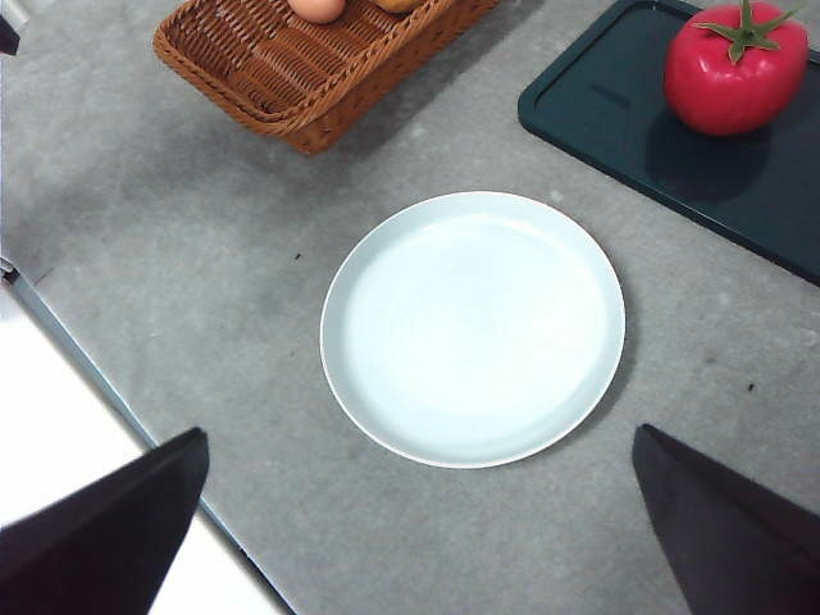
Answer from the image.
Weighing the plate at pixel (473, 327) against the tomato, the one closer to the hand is the plate.
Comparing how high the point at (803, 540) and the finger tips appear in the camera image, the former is lower.
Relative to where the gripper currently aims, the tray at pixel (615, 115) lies 5.5 inches right and 1.9 inches up.
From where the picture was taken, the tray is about 16.4 inches away.
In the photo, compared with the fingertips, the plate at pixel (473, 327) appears higher.
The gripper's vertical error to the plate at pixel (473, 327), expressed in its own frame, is 2.8 inches down.
